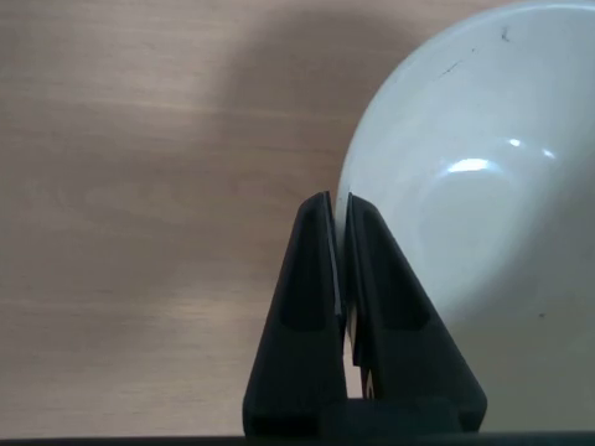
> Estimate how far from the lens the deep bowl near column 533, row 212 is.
The deep bowl near column 533, row 212 sits about 16.5 centimetres away.
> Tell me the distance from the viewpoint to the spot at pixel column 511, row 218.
Roughly 16.6 centimetres from the viewpoint.
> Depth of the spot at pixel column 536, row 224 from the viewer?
The spot at pixel column 536, row 224 sits about 16.5 centimetres away.
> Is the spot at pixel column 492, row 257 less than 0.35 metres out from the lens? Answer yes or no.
yes
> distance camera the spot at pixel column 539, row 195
The spot at pixel column 539, row 195 sits about 16.5 centimetres away.
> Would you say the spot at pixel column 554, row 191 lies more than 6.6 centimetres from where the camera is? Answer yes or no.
yes
